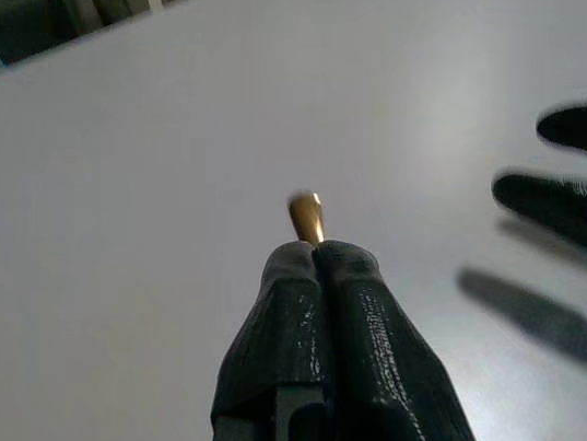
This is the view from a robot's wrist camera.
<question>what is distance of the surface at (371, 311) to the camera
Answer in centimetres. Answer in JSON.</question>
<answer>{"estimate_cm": 7}</answer>
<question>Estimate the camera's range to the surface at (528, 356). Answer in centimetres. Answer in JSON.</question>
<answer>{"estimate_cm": 19}</answer>
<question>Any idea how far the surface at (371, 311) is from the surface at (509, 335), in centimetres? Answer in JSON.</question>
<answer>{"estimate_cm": 15}</answer>
